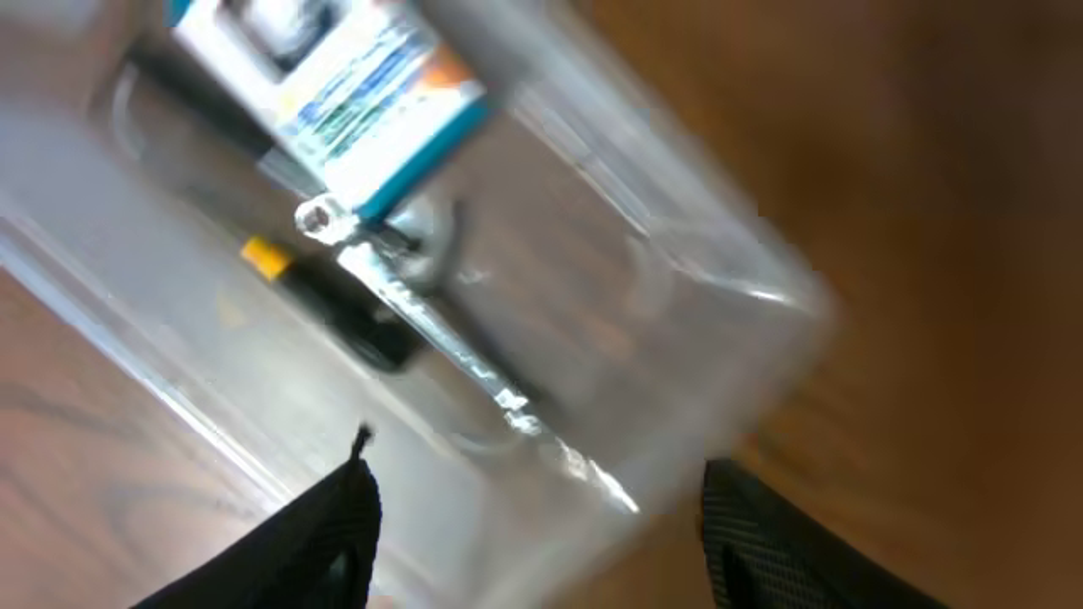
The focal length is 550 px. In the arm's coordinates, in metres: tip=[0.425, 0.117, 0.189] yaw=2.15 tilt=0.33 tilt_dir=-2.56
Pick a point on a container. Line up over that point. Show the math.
Container: at (745, 305)
Spot straight below the gripper: (537, 331)
Error right in the image ~ 0.109 m
Error up in the image ~ 0.016 m
Image right, in the arm's axes = (cos(yaw), sin(yaw)) = (cos(2.15), sin(2.15)) = (-0.547, 0.837)
Image up, in the arm's axes = (-sin(yaw), cos(yaw)) = (-0.837, -0.547)
Move = error right * image right + error up * image up = 0.109 * (-0.547, 0.837) + 0.016 * (-0.837, -0.547) = (-0.073, 0.082) m
Goal = tip + move = (0.425, 0.117) + (-0.073, 0.082) = (0.352, 0.199) m
Length of the move = sqrt((-0.073)**2 + 0.082**2) = 0.110 m
Already lined up (within 0.02 m)? 0.110 >= 0.02, so no
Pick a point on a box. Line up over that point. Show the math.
Box: at (364, 85)
Spot straight below the gripper: (537, 331)
Error right in the image ~ -0.081 m
Error up in the image ~ 0.119 m
Image right, in the arm's axes = (cos(yaw), sin(yaw)) = (cos(2.15), sin(2.15)) = (-0.547, 0.837)
Image up, in the arm's axes = (-sin(yaw), cos(yaw)) = (-0.837, -0.547)
Move = error right * image right + error up * image up = -0.081 * (-0.547, 0.837) + 0.119 * (-0.837, -0.547) = (-0.055, -0.133) m
Goal = tip + move = (0.425, 0.117) + (-0.055, -0.133) = (0.370, -0.016) m
Length of the move = sqrt((-0.055)**2 + (-0.133)**2) = 0.144 m
Already lined up (within 0.02 m)? 0.144 >= 0.02, so no
